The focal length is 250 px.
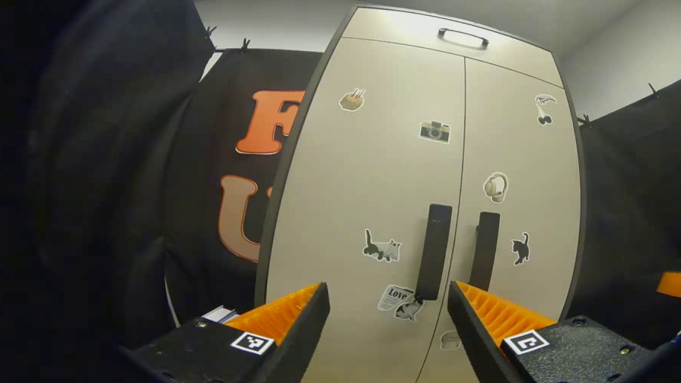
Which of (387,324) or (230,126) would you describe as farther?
(230,126)

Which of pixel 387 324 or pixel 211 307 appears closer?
pixel 387 324

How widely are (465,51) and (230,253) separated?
0.99 m

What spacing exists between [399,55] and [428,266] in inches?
16.60

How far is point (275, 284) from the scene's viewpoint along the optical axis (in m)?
0.32

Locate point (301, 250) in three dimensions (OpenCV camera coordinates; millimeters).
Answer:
(-56, 93, 328)

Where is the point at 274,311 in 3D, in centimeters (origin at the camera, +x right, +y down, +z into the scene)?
(-3.9, 7.3, 11.5)

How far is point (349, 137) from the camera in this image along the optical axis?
35.7 centimetres

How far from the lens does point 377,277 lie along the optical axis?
31.0cm

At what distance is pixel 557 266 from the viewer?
0.880 feet

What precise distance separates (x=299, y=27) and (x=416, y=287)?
2063 millimetres

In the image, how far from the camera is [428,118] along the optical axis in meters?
0.35

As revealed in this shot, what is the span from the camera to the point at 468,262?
0.30 meters

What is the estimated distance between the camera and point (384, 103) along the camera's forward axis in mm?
365

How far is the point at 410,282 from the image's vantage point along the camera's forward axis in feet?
0.99

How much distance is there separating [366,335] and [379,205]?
0.722ft

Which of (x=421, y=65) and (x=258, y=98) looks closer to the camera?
(x=421, y=65)
